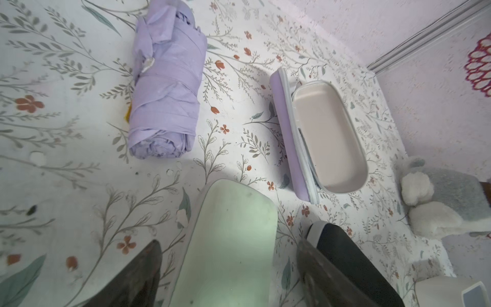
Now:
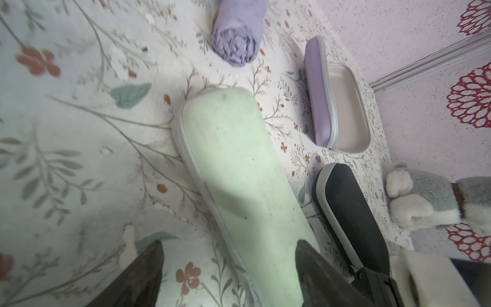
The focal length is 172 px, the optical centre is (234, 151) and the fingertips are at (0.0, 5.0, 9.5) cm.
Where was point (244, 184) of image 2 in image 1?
out of view
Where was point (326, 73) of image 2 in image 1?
[293, 121]
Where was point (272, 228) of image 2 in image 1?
out of view
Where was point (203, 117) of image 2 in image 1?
out of view
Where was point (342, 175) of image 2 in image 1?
[334, 240]
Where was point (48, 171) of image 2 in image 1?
out of view
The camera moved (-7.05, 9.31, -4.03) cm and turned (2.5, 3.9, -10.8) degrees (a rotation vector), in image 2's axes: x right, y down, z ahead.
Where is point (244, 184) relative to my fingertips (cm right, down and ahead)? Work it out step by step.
Match in image 1: out of view, so can't triangulate
Depth by eye: about 12.8 cm
Right of the camera: about 0.7 cm
Down from the camera: about 2.3 cm
From the fingertips = (right, down, depth) - fingertips = (0.7, 2.3, 12.8) - (0.0, 5.0, 9.5) = (0.7, -2.7, 3.3) cm
Would the fingertips close on that exact spot? no
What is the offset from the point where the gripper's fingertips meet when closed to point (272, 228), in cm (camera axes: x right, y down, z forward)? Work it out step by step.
Match in image 1: out of view, so can't triangulate
Depth by eye: about 13.3 cm
Right of the camera: about 3.0 cm
Down from the camera: about 5.5 cm
From the fingertips = (right, down, depth) - fingertips = (3.0, 5.5, 13.3) - (0.0, 5.0, 9.5) = (3.0, 0.5, 3.8) cm
Would the fingertips close on that exact spot? no
